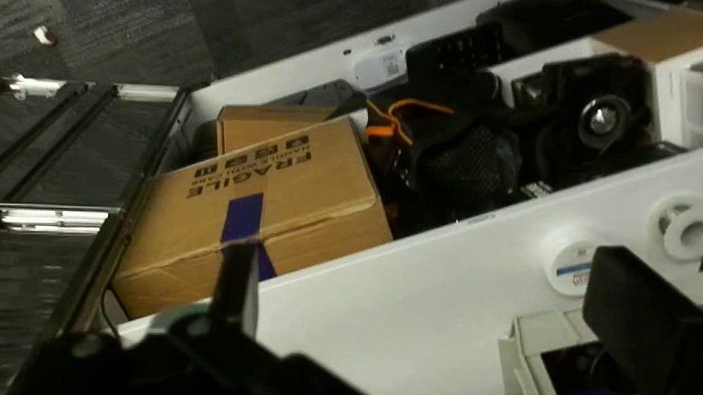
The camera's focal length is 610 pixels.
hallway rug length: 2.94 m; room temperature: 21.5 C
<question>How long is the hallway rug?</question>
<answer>2.94 m</answer>
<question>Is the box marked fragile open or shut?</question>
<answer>Shut</answer>
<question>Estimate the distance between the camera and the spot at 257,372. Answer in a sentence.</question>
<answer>The distance from the camera to the spot at 257,372 is 3.6 inches.</answer>
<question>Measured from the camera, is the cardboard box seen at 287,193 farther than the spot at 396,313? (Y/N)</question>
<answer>Y.</answer>
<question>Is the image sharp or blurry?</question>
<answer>Blurry</answer>
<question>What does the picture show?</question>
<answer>A white drawer or bin holding cardboard boxes and various black items, seen beside a white surface with a few small objects on it.</answer>
